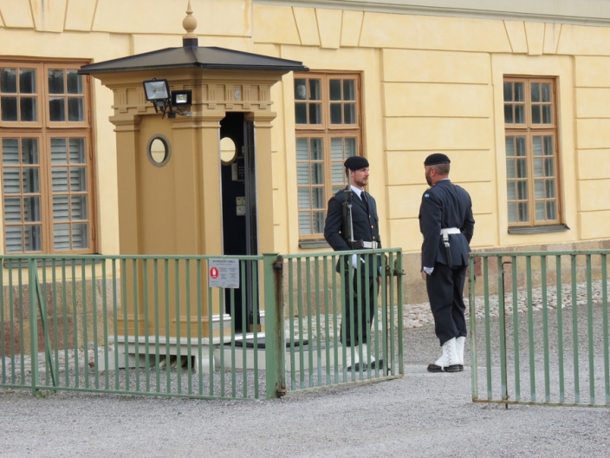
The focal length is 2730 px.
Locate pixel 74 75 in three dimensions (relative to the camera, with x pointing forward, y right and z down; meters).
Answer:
(26.80, -2.26, -1.51)

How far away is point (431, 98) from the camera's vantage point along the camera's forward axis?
3300 cm

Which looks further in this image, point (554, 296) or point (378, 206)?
point (378, 206)

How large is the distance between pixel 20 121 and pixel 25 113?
141 mm

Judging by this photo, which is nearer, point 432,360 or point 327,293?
point 327,293

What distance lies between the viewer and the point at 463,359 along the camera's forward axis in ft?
68.2

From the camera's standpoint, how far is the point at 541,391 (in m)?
16.8

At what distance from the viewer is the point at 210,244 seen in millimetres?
20688

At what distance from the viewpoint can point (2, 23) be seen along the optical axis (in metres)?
25.7

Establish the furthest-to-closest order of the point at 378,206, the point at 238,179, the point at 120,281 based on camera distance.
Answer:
the point at 378,206, the point at 238,179, the point at 120,281

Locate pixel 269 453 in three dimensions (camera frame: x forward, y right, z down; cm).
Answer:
(1362, -17, 112)

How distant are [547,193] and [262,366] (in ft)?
62.9

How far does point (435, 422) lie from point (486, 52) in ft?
64.0

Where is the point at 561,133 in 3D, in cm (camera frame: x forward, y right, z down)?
(3631, 342, -127)

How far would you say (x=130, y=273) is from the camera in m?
18.2

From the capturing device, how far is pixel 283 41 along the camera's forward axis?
3030 centimetres

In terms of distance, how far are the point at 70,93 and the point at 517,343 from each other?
11.6 metres

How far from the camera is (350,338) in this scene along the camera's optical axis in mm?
17984

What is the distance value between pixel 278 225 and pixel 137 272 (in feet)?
40.3

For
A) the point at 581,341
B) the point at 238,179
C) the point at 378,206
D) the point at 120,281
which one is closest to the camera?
the point at 581,341

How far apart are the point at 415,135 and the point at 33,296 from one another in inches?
560

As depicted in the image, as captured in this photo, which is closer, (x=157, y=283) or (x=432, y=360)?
(x=157, y=283)

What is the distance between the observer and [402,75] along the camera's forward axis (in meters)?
32.4
